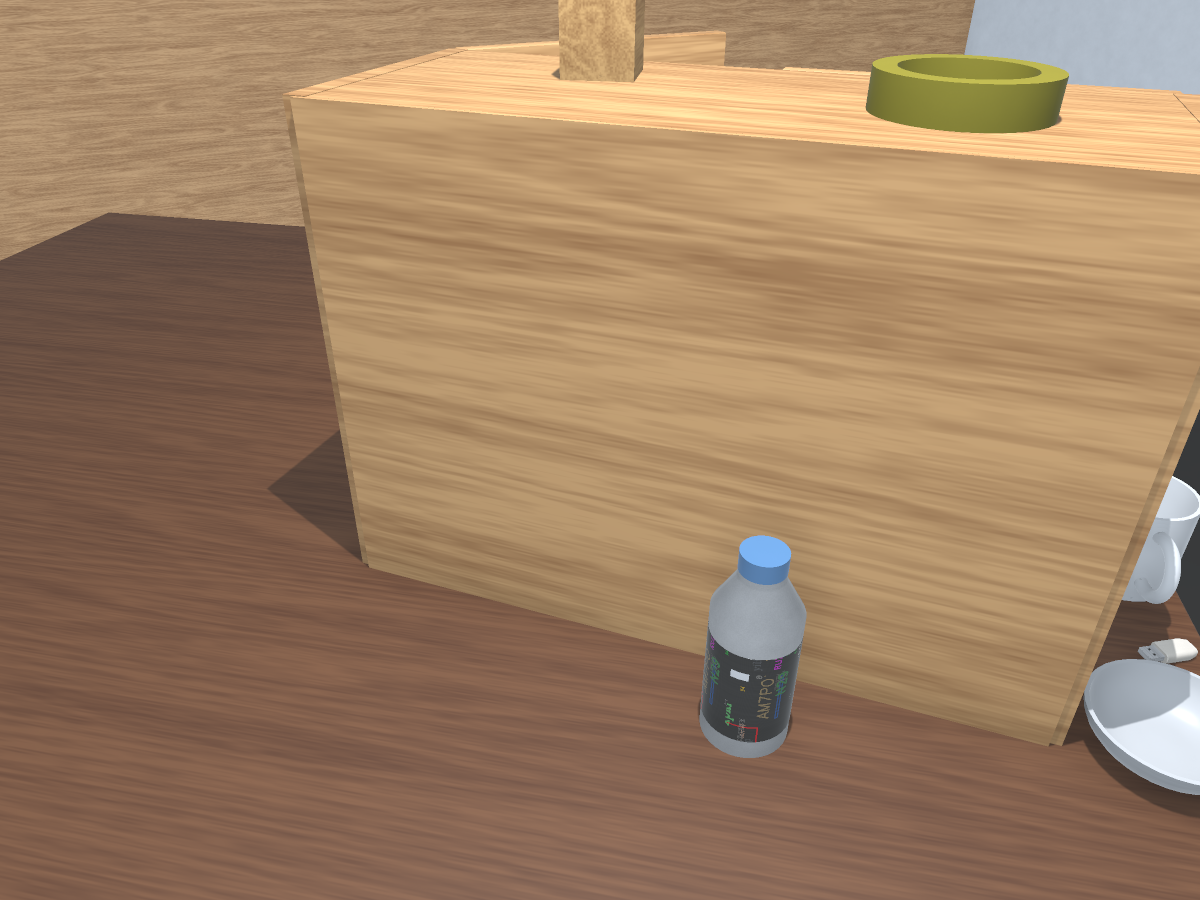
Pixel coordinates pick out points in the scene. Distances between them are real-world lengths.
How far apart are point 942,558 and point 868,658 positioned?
0.10 m

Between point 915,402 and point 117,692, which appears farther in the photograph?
point 117,692

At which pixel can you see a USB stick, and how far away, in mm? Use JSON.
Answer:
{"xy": [1169, 651], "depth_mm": 643}

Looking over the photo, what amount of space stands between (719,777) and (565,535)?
19.3cm

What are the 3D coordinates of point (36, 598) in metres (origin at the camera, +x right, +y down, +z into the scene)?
(-0.442, 0.116, 0.700)

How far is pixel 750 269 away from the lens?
49.3cm

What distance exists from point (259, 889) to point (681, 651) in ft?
1.02

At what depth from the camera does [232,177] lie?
2799 mm

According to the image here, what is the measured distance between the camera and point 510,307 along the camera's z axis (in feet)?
1.84

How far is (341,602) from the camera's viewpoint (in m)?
0.70

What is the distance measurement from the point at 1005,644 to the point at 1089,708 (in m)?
0.08

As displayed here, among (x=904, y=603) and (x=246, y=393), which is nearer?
(x=904, y=603)

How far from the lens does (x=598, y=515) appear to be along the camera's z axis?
620 mm

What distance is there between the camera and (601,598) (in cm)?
65.8

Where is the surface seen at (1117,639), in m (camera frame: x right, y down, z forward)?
(0.386, 0.141, 0.667)

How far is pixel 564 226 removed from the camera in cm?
52.0

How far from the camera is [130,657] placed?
0.65 m

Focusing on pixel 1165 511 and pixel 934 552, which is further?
pixel 1165 511
